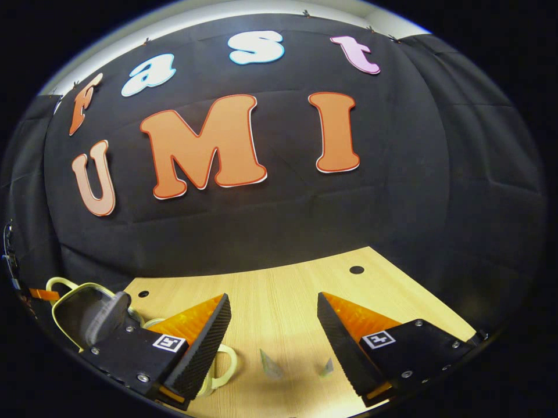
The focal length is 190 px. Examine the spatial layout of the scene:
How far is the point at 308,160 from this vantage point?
532 millimetres

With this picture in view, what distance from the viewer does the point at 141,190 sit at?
18.61 inches

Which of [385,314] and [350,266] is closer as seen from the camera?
[385,314]

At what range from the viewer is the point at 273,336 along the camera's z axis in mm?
355

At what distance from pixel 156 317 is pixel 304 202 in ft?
2.13

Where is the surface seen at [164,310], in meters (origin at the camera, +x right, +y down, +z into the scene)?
(-0.371, 0.378, 0.444)

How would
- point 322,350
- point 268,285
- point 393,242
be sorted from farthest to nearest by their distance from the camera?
1. point 393,242
2. point 268,285
3. point 322,350

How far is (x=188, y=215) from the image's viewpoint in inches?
20.87

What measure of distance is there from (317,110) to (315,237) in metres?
0.47

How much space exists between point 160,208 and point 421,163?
0.98 metres

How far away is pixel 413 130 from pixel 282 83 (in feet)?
1.76

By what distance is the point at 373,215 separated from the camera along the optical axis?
640 mm

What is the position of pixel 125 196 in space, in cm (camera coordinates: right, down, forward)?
(-50.6, -5.3, 46.7)

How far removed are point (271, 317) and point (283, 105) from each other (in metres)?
0.67

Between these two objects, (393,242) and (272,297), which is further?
(393,242)

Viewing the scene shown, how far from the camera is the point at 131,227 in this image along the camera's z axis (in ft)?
1.66

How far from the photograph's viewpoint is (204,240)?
1.878 feet

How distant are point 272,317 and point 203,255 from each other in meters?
0.33

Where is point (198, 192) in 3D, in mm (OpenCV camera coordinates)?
(-235, -57, 510)

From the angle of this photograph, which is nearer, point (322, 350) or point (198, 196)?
point (322, 350)

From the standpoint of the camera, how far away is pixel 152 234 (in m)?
0.53

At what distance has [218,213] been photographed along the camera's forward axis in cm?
54.6

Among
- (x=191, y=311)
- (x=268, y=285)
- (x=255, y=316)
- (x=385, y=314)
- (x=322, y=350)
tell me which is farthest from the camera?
(x=268, y=285)
